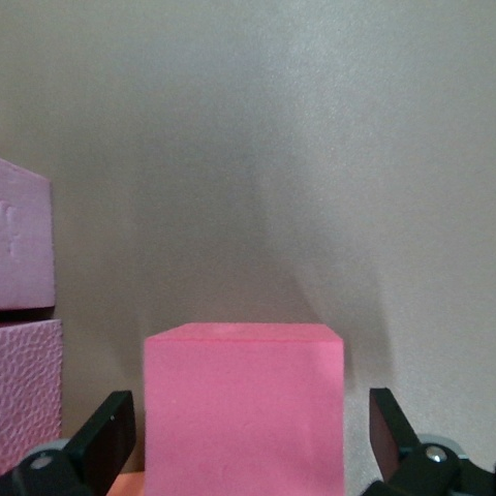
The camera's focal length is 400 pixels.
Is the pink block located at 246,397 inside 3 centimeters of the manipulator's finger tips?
nope

